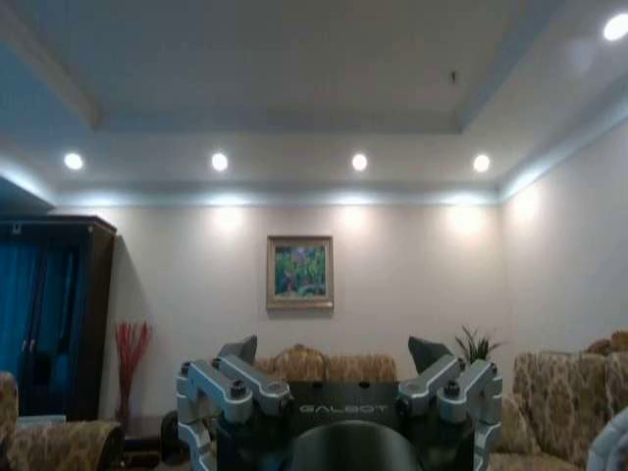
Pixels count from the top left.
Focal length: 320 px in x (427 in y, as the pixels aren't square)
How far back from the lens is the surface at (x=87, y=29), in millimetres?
About 2183 millimetres.
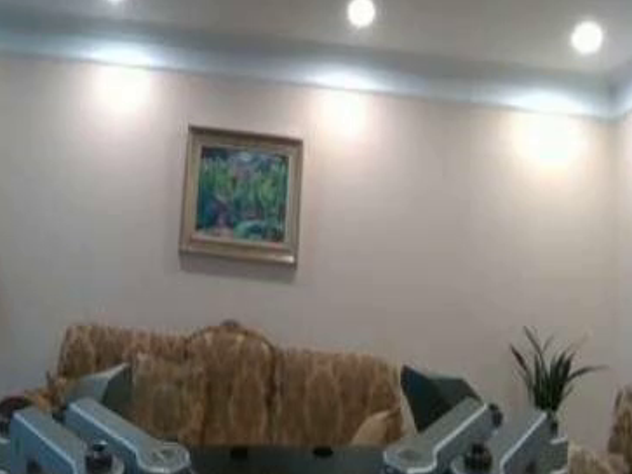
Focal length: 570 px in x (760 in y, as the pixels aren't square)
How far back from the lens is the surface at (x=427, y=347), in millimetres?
About 3882 millimetres.
